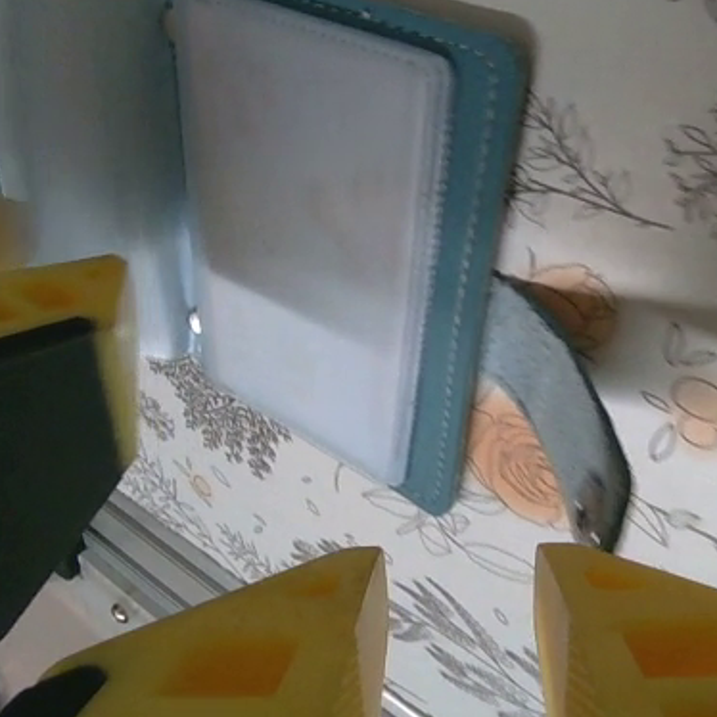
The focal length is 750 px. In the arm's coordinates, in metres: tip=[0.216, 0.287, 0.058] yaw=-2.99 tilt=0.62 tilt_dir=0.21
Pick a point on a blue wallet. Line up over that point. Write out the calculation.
Blue wallet: at (286, 144)
Spot straight below the gripper: (603, 413)
Offset right in the image ≈ -0.065 m
Offset up in the image ≈ 0.035 m
Image right, in the arm's axes = (cos(yaw), sin(yaw)) = (cos(-2.99), sin(-2.99)) = (-0.989, -0.151)
Image up, in the arm's axes = (-sin(yaw), cos(yaw)) = (0.151, -0.989)
Move = offset right × image right + offset up × image up = -0.065 × (-0.989, -0.151) + 0.035 × (0.151, -0.989) = (0.070, -0.025) m
Target = tip + move = (0.216, 0.287) + (0.070, -0.025) = (0.286, 0.262) m
Length of the move = √(0.070² + (-0.025)²) = 0.074 m
Already lined up (within 0.02 m)? 0.074 ≥ 0.02, so no
